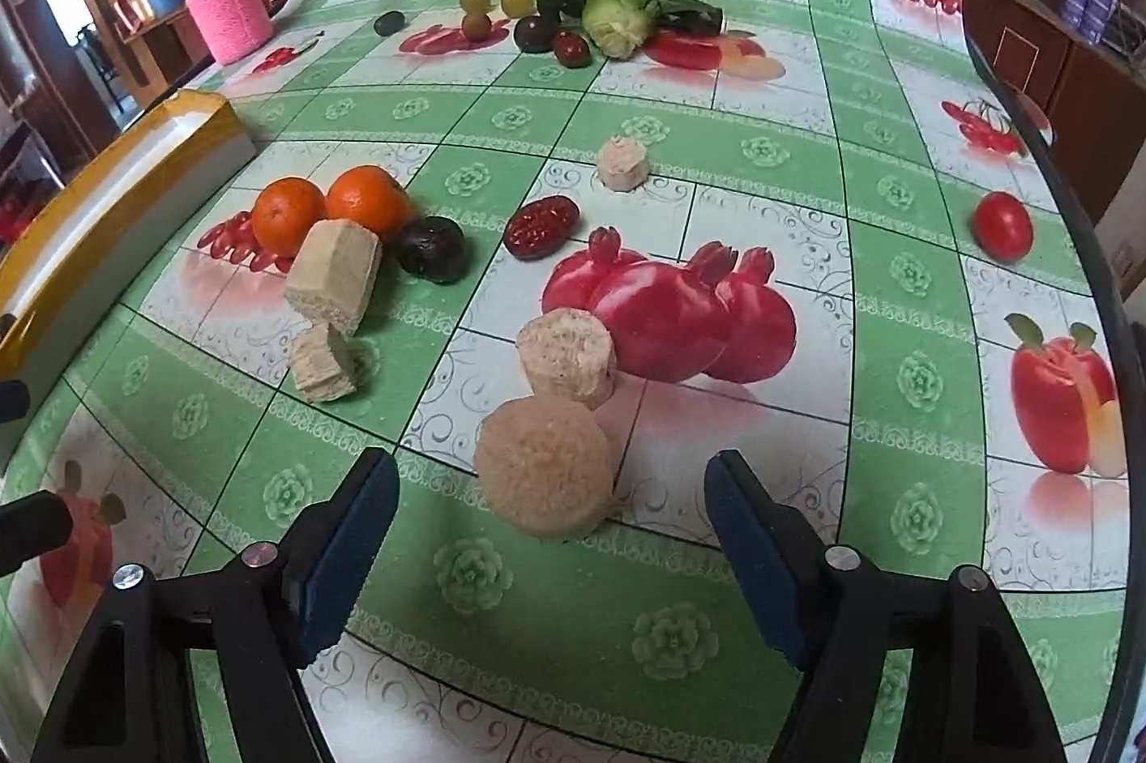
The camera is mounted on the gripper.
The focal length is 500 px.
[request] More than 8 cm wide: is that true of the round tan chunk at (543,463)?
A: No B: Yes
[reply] A: No
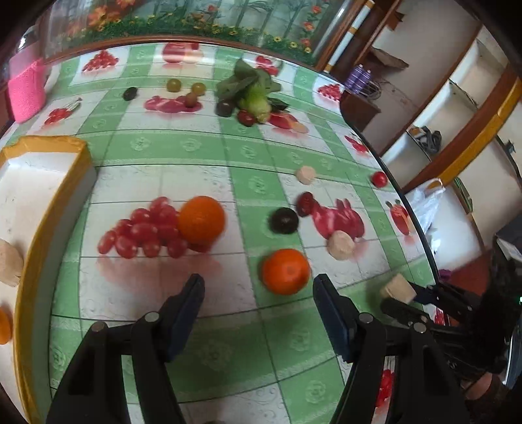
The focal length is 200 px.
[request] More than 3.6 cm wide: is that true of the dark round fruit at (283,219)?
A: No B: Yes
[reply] A: No
